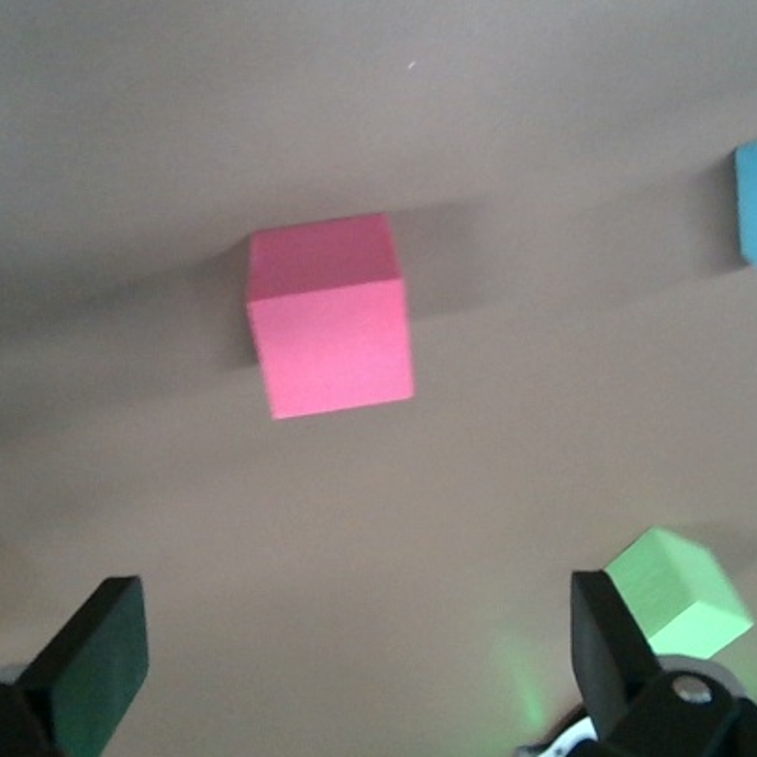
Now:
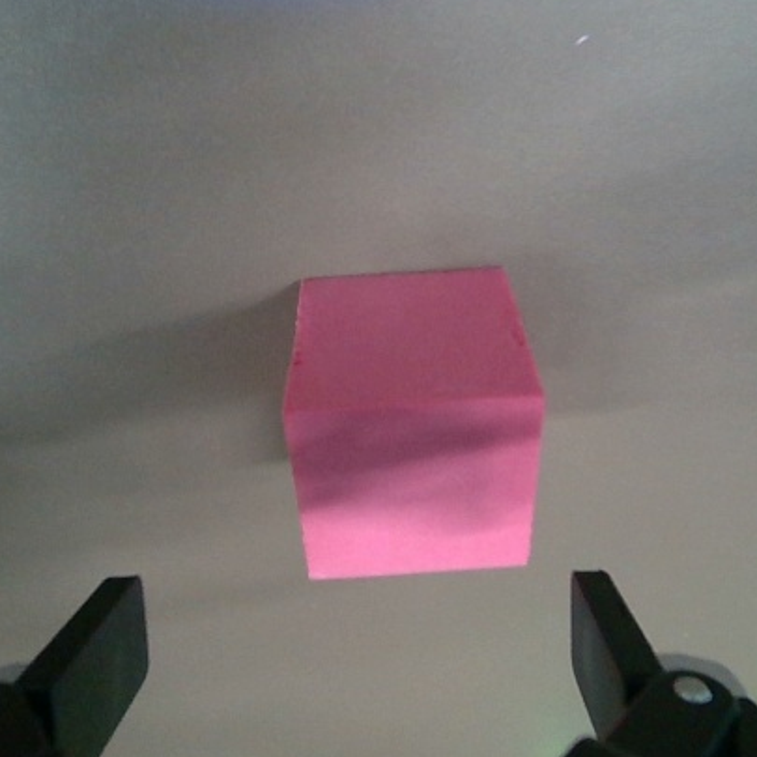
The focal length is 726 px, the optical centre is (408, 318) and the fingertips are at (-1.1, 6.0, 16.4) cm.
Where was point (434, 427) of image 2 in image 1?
[343, 305]
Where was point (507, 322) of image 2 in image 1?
[385, 243]
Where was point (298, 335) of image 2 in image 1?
[252, 263]
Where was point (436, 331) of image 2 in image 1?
[341, 252]
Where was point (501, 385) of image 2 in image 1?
[381, 275]
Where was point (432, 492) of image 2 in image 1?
[347, 347]
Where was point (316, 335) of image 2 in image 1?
[265, 261]
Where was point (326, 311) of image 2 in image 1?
[270, 247]
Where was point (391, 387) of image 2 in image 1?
[313, 283]
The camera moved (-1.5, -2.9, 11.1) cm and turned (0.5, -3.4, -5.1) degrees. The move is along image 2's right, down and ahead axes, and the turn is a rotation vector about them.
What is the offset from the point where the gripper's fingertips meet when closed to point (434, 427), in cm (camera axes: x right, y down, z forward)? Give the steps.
Same point in image 1: (343, 305)
Lens distortion: small
Without the rotation = (343, 305) rotated by (-0.5, 3.4, 5.1) degrees = (387, 308)
Parallax in y = 308 − 427 = -119 px
Pixels from centre = 308 − 318 = -10 px
Depth = (focal length × move down − pixels from centre × move ahead) / parallax = (726 × (-2.9) − (-10) × 11.1) / (-119) = (-2105.4 − (-111)) / (-119) = -1994.4 / (-119) = 16.8 cm
Right of the camera = (x − centre x) × depth / focal length = (434 − 408) × 16.8 / 726 = 0.6 cm
Down from the camera = (y − centre y) × depth / focal length = (427 − 318) × 16.8 / 726 = 2.5 cm
Offset = (right, down, depth) − fingertips = (0.6, 2.5, 16.8) − (-1.1, 6.0, 16.4) = (1.7, -3.5, 0.4) cm
Would the fingertips close on that exact spot? no
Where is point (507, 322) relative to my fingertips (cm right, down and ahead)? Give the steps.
Same point in image 1: (385, 243)
Lens distortion: small
Without the rotation = (385, 243) rotated by (-0.5, 3.4, 5.1) degrees = (435, 250)
Parallax in x = 435 − 507 = -72 px
Pixels from centre = 435 − 408 = 27 px
Depth = (focal length × move right − pixels from centre × move ahead) / parallax = (726 × (-1.5) − 27 × 11.1) / (-72) = (-1089 − 299.7) / (-72) = -1388.7 / (-72) = 19.3 cm
Right of the camera = (x − centre x) × depth / focal length = (507 − 408) × 19.3 / 726 = 2.6 cm
Down from the camera = (y − centre y) × depth / focal length = (322 − 318) × 19.3 / 726 = 0.1 cm
Offset = (right, down, depth) − fingertips = (2.6, 0.1, 19.3) − (-1.1, 6.0, 16.4) = (3.7, -5.9, 2.9) cm
Would the fingertips close on that exact spot? no
